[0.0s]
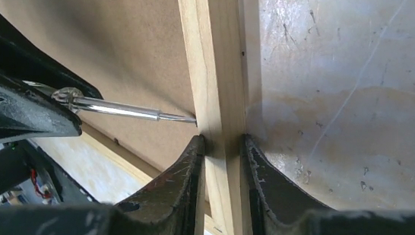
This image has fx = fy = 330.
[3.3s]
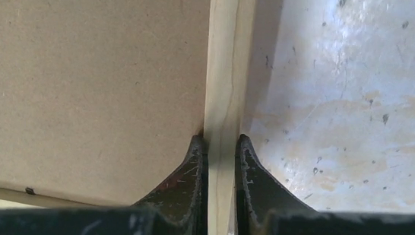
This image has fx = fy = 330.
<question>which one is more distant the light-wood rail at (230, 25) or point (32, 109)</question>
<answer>point (32, 109)</answer>
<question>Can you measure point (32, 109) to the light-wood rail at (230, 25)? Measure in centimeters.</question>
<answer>10.5</answer>
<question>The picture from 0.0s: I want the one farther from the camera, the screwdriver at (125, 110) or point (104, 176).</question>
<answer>point (104, 176)</answer>
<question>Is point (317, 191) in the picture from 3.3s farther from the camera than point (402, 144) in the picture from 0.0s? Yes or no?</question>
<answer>Yes</answer>
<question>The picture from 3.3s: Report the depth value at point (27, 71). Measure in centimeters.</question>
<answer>15.0</answer>
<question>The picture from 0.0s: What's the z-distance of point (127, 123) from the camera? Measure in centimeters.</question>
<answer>22.7</answer>
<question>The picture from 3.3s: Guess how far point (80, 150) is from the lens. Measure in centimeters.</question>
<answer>17.0</answer>
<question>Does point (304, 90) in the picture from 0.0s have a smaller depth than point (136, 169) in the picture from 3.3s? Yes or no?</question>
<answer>Yes</answer>
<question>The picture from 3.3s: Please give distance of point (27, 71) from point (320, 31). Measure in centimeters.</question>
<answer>12.6</answer>
